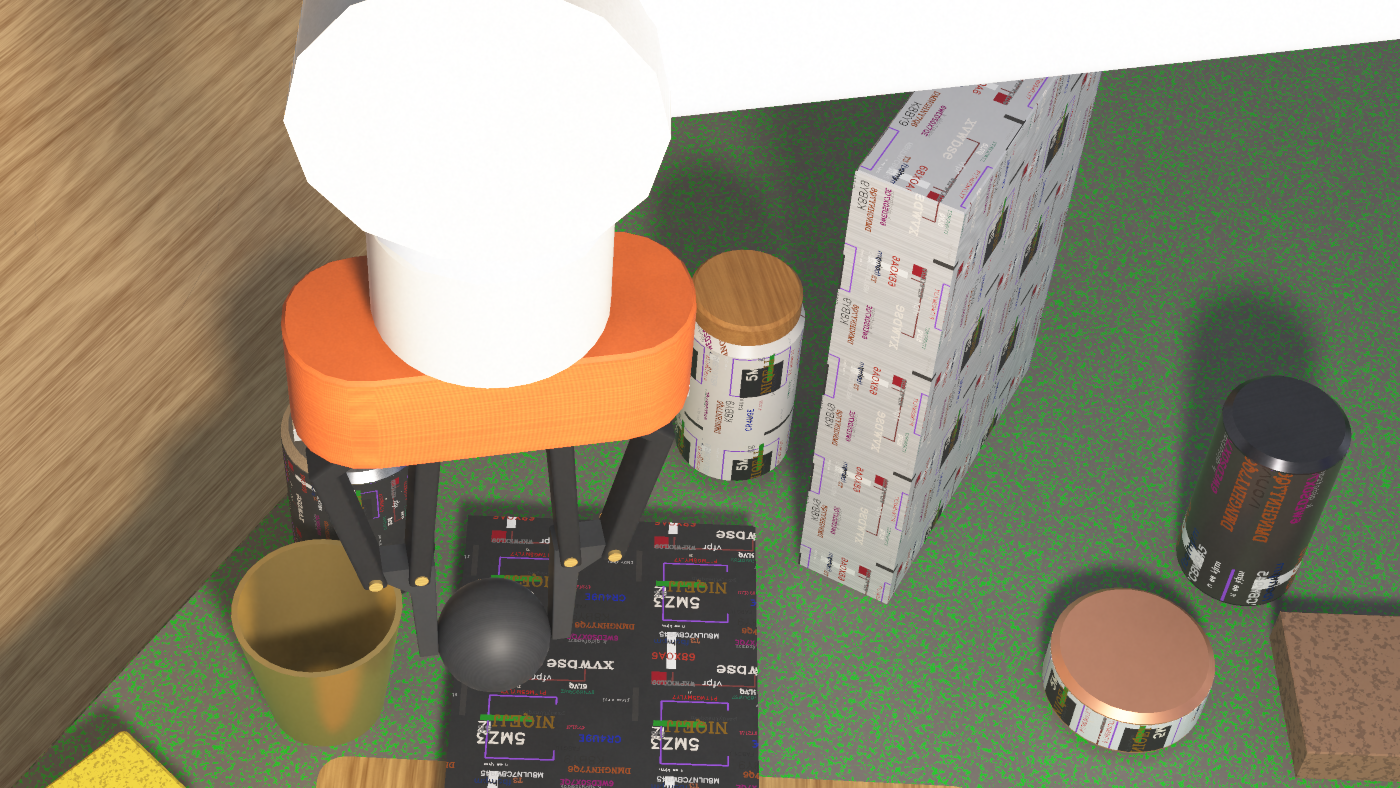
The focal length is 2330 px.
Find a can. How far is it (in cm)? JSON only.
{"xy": [1262, 489], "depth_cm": 118.5}
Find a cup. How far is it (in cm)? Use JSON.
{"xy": [317, 632], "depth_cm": 119.4}
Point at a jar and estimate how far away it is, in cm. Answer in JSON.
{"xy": [742, 365], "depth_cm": 121.9}
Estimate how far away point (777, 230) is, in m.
1.431
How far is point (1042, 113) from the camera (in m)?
1.096
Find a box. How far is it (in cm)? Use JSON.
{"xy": [936, 311], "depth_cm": 107.7}
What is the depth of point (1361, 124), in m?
1.525
